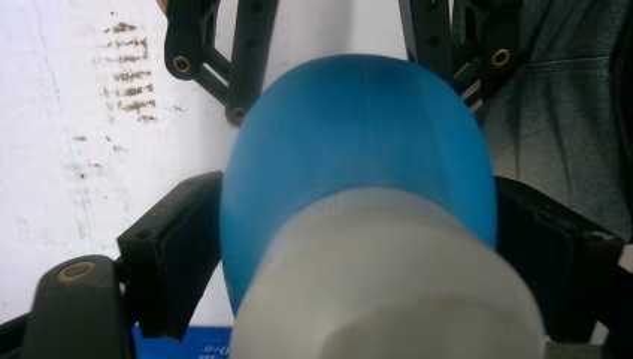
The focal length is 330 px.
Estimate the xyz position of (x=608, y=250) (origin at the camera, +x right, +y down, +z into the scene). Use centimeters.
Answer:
(5.8, 1.4, 6.4)

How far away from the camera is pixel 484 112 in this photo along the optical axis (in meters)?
0.409

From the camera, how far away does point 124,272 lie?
7.1cm

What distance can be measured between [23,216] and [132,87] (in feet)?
0.514

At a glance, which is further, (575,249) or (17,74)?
(17,74)

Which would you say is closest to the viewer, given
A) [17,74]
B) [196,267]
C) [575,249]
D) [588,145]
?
[575,249]

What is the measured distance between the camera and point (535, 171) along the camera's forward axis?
36.4cm

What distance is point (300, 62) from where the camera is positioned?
24.0 cm

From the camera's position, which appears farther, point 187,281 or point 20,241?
point 20,241

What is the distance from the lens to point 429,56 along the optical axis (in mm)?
80

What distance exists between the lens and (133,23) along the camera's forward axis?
23.6cm

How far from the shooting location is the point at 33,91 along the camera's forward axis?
25.1 centimetres

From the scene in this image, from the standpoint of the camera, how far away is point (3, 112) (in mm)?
256

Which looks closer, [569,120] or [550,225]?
[550,225]

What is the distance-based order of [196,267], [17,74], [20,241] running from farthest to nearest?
1. [20,241]
2. [17,74]
3. [196,267]

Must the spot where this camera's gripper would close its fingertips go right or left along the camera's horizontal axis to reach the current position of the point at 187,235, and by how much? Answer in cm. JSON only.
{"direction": "left", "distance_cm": 4.1}

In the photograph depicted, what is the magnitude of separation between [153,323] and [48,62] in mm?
268

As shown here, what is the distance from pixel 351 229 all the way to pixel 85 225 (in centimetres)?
31.1

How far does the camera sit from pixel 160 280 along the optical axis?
0.233 ft

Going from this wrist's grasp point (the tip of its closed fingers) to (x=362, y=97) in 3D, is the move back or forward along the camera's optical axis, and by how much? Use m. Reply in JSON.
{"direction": "back", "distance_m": 0.041}

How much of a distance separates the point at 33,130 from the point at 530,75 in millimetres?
497

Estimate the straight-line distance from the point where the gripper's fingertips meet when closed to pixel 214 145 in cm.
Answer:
17.6

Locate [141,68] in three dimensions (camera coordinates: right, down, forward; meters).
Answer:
(-0.134, -0.085, 0.244)

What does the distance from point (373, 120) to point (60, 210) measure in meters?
0.315

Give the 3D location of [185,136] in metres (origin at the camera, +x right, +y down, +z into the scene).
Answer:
(-0.105, -0.034, 0.258)

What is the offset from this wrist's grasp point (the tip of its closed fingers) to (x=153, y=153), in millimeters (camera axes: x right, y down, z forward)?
(-143, -29, 149)

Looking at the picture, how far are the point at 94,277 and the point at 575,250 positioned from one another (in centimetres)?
9.7
